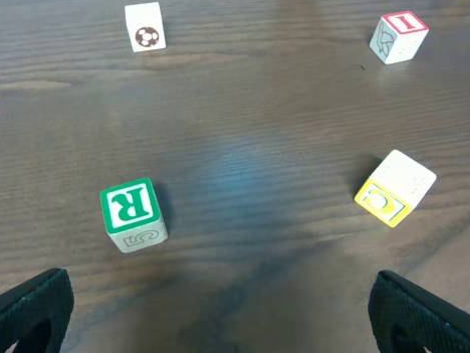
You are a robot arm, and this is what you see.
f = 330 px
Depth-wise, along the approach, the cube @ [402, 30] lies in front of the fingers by 0.22 m.
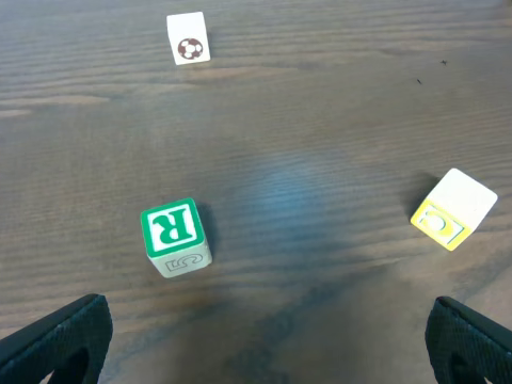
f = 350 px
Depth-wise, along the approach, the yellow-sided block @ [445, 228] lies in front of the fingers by 0.10 m.
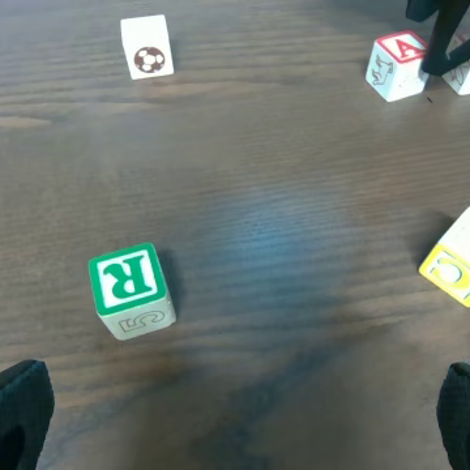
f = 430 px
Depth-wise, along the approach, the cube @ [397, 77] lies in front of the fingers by 0.22 m.
